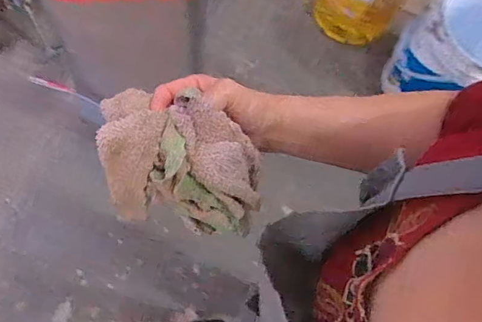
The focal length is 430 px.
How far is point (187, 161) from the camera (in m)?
0.340
